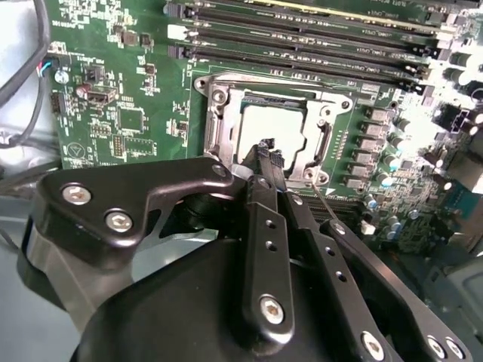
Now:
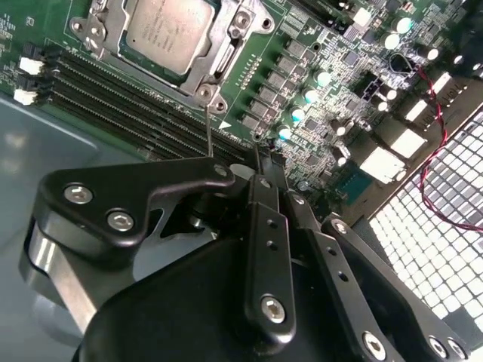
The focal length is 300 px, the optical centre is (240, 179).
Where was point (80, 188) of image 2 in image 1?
on the gripper
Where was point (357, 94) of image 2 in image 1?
[443, 127]
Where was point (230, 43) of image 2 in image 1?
[321, 131]
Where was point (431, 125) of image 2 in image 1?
out of view
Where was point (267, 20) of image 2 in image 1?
[345, 102]
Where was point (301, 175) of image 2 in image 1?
[408, 206]
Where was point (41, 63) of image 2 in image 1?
hidden
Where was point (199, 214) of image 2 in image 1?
moved
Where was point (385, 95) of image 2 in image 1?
[472, 120]
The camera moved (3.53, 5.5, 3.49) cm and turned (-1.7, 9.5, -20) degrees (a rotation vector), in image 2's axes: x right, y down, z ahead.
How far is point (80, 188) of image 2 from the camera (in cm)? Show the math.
Same point in image 1: it moves with the camera, so can't triangulate
Estimated depth ≈ 7.5 cm
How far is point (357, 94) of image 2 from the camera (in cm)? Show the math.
Same point in image 1: (443, 127)
Lens distortion: small
Without the rotation = (443, 127) rotated by (1.7, -9.5, 20) degrees = (385, 181)
Shift in y = 181 - 94 = 87 px
Pixels from centre = 181 - 179 = 2 px
Depth = (focal length * move down - pixels from centre * move ahead) / shift = (300 * 5.5 - 2 * 3.49) / 87 = (1650 - 6.98) / 87 = 1643.02 / 87 = 18.9 cm
